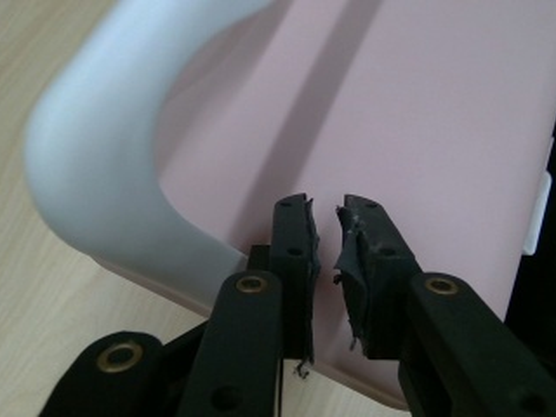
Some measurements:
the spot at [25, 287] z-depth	0.269 m.
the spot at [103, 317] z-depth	0.263 m.
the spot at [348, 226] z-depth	0.099 m.
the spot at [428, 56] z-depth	0.165 m.
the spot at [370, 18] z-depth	0.169 m.
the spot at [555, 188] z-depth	0.352 m.
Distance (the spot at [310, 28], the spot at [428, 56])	0.054 m.
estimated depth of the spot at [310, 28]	0.166 m.
